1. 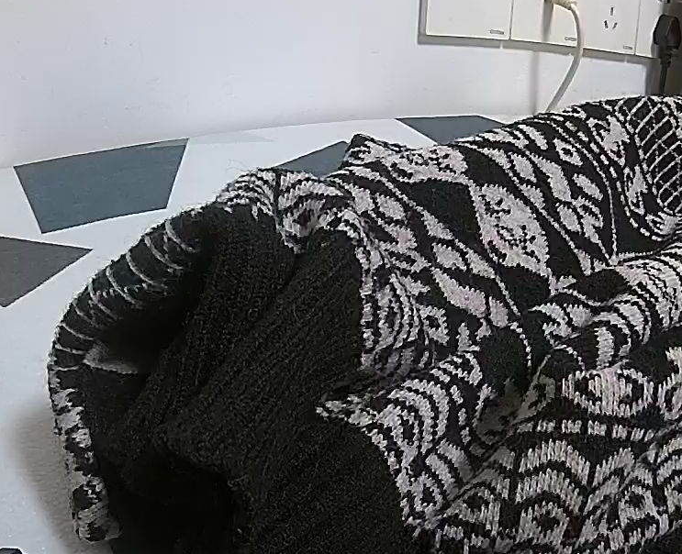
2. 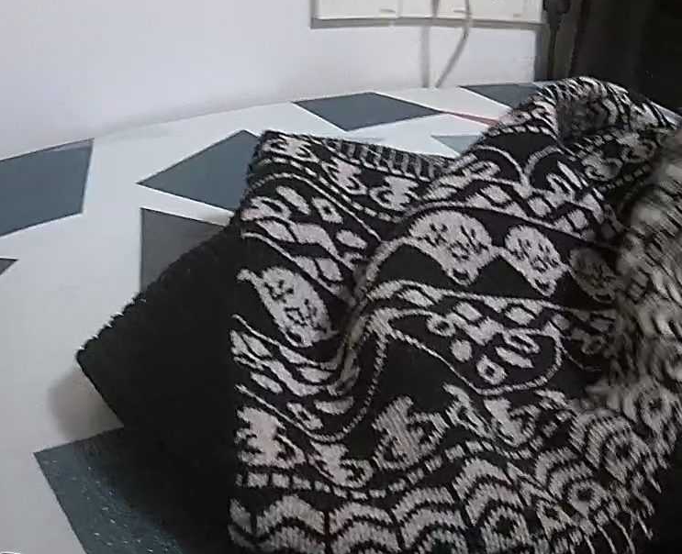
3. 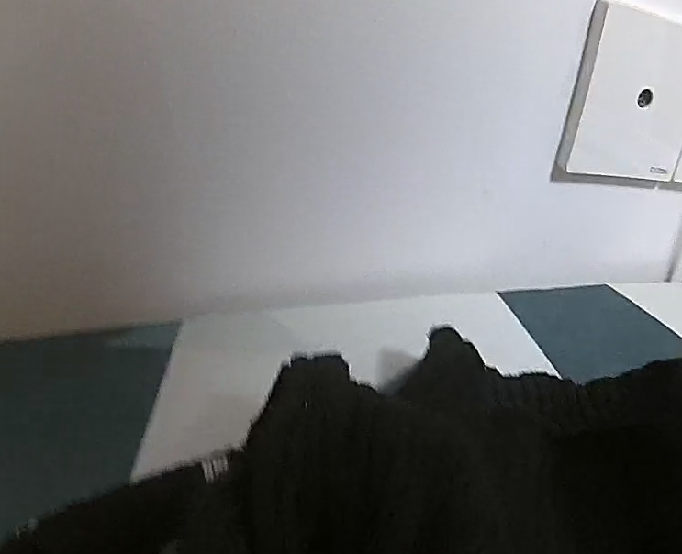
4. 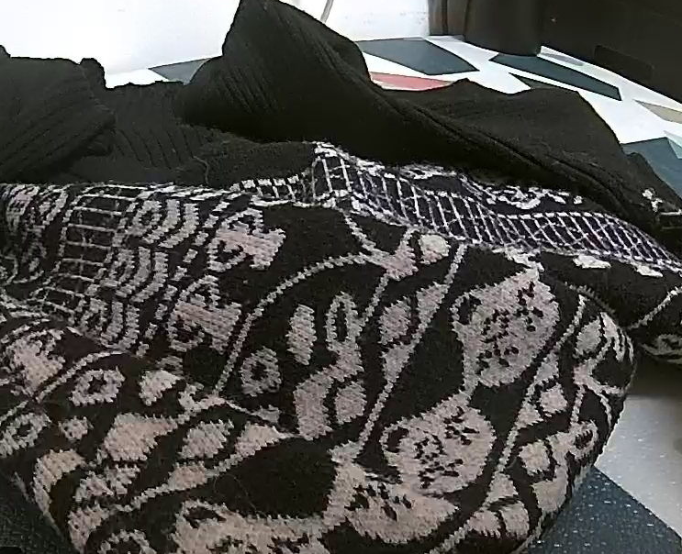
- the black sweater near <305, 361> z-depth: 167 millimeters
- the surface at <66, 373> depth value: 140 millimeters
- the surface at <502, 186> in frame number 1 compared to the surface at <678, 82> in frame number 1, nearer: The surface at <502, 186> in frame number 1
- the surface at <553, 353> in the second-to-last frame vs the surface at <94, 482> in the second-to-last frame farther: The surface at <553, 353> in the second-to-last frame
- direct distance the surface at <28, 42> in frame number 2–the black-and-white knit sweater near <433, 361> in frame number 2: 342 millimeters
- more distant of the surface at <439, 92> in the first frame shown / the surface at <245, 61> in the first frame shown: The surface at <439, 92> in the first frame shown
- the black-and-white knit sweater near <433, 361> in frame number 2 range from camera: 195 millimeters
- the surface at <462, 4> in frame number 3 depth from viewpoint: 266 millimeters
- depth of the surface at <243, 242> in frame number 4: 179 millimeters
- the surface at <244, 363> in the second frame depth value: 191 millimeters
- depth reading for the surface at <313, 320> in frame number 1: 133 millimeters
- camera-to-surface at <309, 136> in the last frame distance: 321 millimeters
